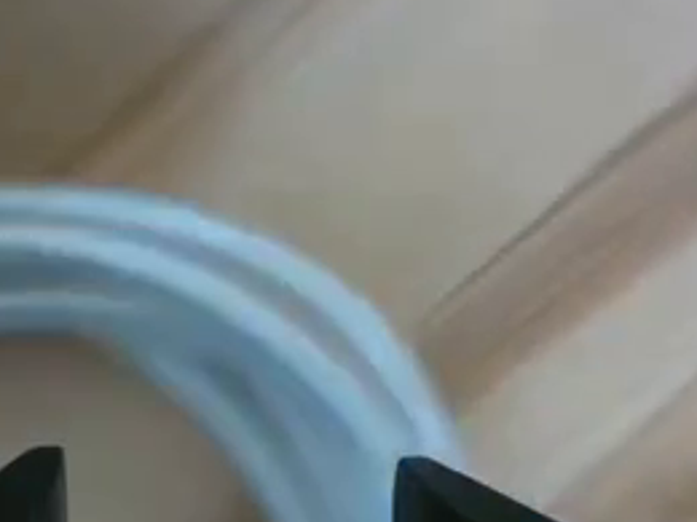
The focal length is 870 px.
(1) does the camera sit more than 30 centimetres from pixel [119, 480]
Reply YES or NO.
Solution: NO
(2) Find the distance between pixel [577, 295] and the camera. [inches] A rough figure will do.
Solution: 6 inches
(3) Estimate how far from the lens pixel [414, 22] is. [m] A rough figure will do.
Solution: 0.13 metres
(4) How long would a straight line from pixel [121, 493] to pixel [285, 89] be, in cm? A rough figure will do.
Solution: 6 centimetres
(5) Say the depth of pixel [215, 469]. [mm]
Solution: 127 millimetres
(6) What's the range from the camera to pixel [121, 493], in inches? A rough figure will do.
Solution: 5 inches
